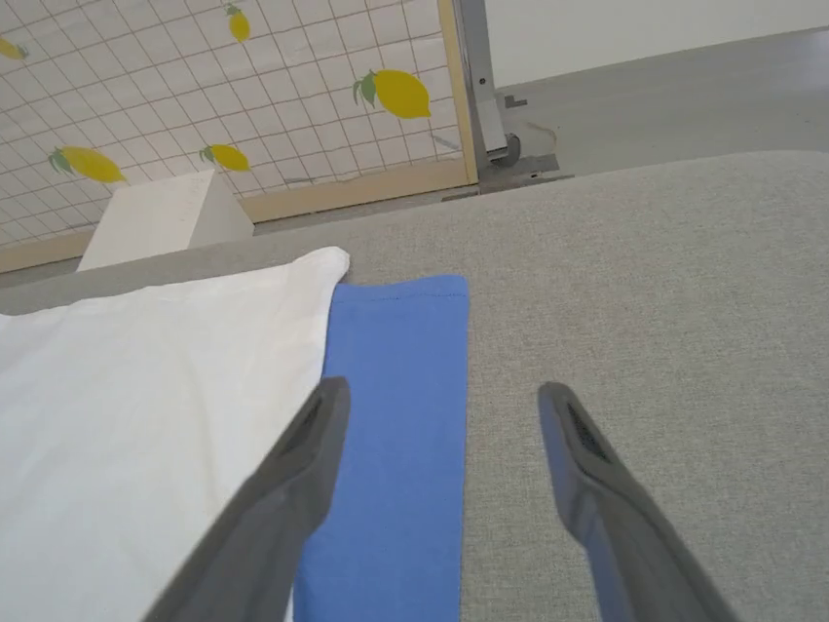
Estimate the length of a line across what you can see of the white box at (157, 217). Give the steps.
Real size ≈ 25.8 cm
Opposite edges: (96, 229), (237, 202)
Apparent size = √((237 − 96)² + (229 − 202)²) = 144 px
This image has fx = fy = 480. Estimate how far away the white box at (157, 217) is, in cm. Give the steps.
Distance = focal length × real size / apparent size = 480 × 25.8 / 144 = 86.0 cm
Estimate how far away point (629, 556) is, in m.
0.069
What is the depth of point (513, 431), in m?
0.268
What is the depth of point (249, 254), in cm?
41.5
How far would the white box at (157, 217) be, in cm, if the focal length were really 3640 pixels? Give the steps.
Distance = focal length × real size / apparent size = 3640 × 25.8 / 144 = 652.2 cm
